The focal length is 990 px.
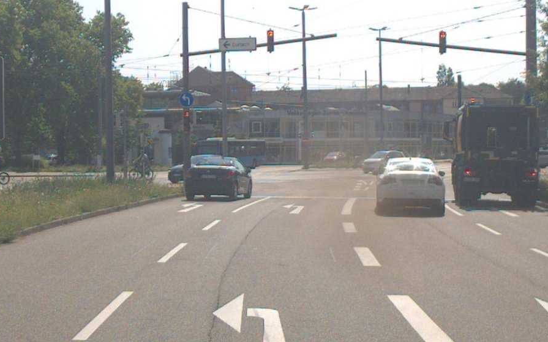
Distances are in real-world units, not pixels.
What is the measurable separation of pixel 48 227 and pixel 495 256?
878cm

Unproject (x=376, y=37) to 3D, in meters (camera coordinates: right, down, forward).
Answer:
(4.12, -5.13, 39.87)

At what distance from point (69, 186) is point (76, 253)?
14.1 meters

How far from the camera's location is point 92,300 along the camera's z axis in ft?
33.7

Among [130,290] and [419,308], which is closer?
[419,308]

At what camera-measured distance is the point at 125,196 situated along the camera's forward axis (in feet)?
87.7

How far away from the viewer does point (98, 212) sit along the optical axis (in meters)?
23.6

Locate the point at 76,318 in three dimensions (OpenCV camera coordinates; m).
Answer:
(-1.86, 1.32, 9.25)

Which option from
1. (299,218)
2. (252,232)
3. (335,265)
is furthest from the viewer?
(299,218)

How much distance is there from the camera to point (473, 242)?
18134mm

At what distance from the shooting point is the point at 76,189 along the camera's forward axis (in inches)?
1116

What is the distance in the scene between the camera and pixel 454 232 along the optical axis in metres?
20.3

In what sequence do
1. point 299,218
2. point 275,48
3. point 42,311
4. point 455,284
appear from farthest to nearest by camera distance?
1. point 275,48
2. point 299,218
3. point 455,284
4. point 42,311

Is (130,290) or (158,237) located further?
(158,237)

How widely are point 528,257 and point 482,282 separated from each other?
3.45 meters

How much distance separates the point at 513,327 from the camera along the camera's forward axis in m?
9.26

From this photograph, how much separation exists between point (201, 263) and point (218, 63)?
2631 cm

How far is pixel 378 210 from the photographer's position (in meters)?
27.4

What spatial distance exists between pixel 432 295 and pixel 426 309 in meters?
1.03

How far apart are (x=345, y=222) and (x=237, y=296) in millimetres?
12060

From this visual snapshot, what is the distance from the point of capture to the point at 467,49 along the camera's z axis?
39929 mm

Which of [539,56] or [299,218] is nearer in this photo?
[299,218]

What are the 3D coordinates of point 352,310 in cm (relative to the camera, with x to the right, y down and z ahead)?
(79, 134, 1002)
